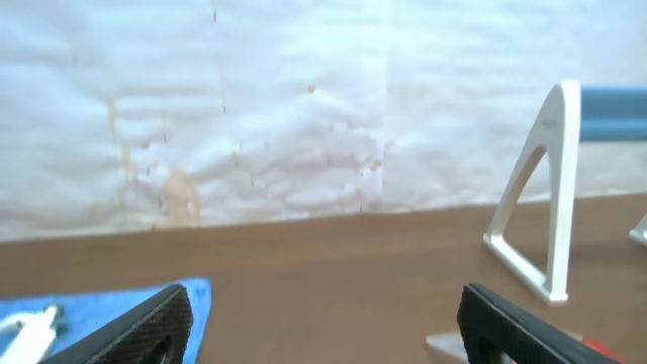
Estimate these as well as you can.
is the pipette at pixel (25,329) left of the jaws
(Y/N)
Y

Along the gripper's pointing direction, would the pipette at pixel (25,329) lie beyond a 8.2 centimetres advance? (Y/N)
Y

